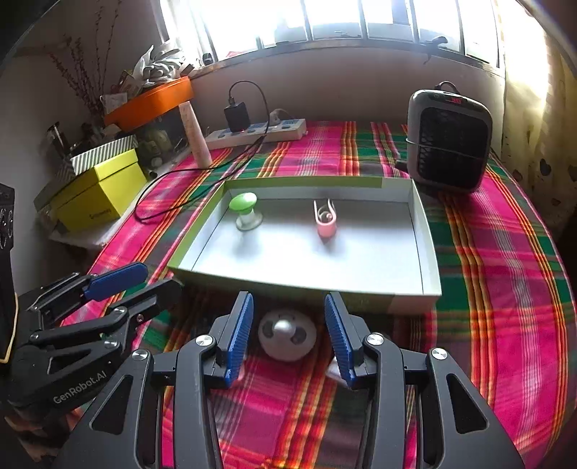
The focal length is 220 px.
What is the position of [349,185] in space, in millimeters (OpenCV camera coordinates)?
(72, -65, 244)

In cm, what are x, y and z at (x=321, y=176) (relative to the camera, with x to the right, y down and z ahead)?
(4.0, -7.5, 24.7)

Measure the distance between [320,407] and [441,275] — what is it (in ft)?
0.512

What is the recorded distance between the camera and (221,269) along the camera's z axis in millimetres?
227

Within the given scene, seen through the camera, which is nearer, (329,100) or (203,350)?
(203,350)

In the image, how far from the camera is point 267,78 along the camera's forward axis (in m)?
0.475

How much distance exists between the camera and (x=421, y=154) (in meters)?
0.226

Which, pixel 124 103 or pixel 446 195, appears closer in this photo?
pixel 446 195

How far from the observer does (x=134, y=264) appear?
0.483ft

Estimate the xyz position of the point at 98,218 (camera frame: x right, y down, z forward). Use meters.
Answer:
(-0.434, -0.053, 0.371)

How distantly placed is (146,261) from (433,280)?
0.329 metres

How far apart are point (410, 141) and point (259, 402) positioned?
1.048 feet

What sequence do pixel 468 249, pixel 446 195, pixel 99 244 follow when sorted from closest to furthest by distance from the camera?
1. pixel 468 249
2. pixel 446 195
3. pixel 99 244

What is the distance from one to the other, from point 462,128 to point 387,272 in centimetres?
19.7

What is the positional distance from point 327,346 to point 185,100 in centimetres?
66.0

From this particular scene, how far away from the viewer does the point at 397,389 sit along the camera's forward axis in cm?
5.0

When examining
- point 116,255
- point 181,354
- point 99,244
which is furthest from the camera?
point 99,244

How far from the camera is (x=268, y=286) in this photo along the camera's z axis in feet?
0.539

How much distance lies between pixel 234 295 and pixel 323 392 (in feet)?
0.376

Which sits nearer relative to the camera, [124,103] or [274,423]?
[274,423]

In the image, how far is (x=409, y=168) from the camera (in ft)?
0.849

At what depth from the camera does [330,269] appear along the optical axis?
201 mm

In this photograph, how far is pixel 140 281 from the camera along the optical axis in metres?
0.151
